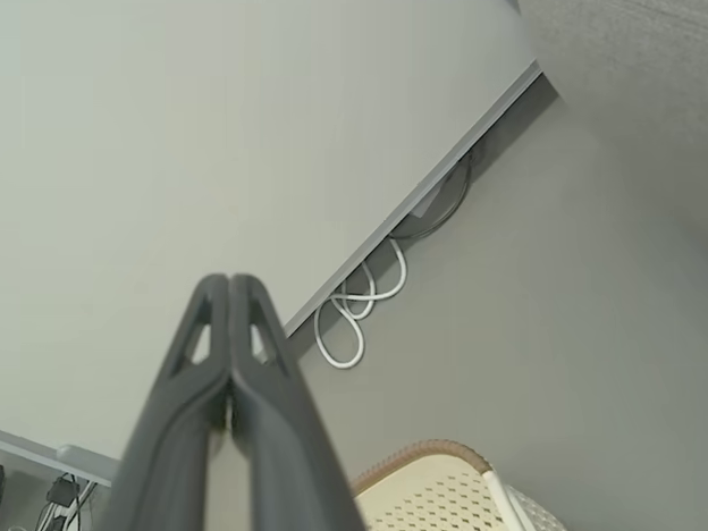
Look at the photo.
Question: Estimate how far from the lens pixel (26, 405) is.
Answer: 804mm.

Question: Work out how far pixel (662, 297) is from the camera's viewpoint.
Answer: 582mm.

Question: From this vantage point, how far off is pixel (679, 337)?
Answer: 554mm.

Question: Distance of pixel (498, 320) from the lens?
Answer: 698mm.

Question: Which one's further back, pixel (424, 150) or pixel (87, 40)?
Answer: Pixel (424, 150).

